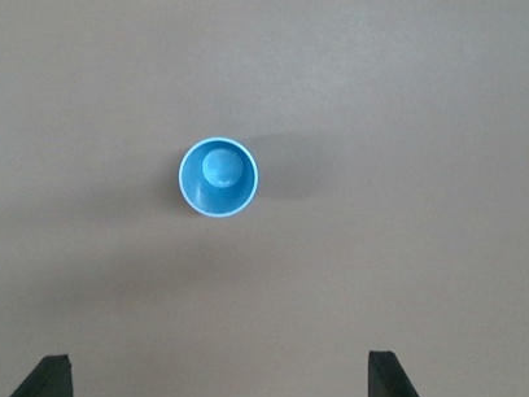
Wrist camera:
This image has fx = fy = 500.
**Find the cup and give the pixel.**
x=221, y=178

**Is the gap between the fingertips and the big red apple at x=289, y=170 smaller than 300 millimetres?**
no big red apple in view

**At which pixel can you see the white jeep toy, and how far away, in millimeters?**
white jeep toy not visible

